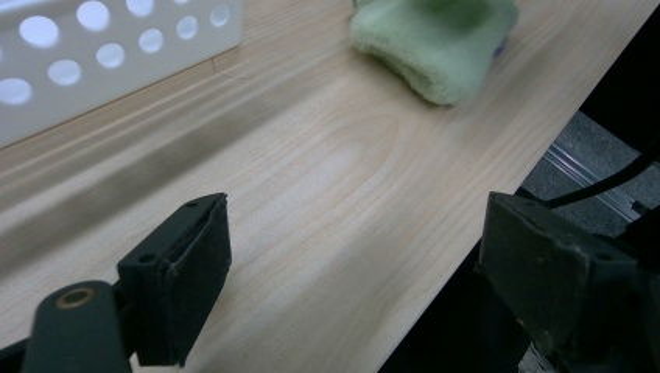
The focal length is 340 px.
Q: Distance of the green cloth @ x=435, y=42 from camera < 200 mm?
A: Yes.
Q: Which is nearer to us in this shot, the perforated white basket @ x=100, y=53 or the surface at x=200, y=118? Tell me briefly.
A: the perforated white basket @ x=100, y=53
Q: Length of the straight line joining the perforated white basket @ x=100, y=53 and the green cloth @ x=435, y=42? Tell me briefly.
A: Approximately 134 mm.
